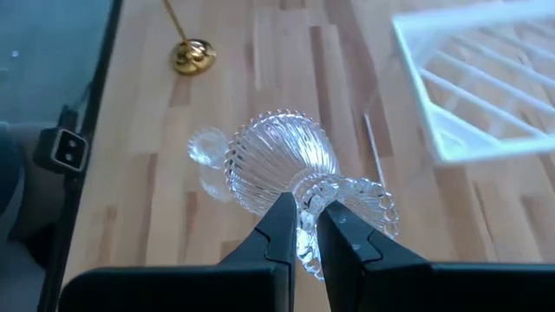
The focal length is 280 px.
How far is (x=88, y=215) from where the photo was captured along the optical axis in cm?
35.0

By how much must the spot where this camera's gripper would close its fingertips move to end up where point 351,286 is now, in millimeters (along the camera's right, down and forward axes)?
(6, 12, -44)

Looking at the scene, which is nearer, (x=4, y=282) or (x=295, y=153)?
(x=295, y=153)

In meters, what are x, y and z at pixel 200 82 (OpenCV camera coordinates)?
(-0.121, -0.108, 0.417)

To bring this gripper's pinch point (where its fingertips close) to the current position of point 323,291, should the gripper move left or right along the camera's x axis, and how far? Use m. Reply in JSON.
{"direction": "right", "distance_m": 0.033}

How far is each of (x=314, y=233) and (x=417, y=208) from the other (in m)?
0.282

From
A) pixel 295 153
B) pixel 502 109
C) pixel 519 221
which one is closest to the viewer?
pixel 295 153

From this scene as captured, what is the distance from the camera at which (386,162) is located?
14.03 inches

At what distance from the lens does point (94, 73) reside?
0.433 meters

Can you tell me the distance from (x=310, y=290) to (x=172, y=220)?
7.16 inches

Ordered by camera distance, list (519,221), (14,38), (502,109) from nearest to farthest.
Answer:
(519,221) → (502,109) → (14,38)

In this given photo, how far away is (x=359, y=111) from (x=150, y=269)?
1.241 ft

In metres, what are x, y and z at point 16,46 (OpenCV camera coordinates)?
(-1.433, -0.590, 1.507)

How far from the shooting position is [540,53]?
1.331 ft

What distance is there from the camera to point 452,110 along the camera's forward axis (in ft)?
1.242

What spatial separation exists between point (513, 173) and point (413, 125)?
0.130 meters

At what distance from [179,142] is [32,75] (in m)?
1.587

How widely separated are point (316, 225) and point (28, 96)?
5.998ft

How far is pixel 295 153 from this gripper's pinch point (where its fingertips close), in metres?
0.048

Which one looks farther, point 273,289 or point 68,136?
point 68,136

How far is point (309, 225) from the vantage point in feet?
0.315

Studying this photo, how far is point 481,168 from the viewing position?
347mm

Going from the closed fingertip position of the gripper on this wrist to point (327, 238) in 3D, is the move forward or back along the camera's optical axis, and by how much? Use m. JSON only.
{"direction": "back", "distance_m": 0.026}

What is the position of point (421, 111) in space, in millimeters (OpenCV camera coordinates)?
(106, -34, 213)

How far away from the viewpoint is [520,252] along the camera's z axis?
310mm

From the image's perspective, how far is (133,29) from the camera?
18.22 inches

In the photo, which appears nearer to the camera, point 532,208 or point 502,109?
point 532,208
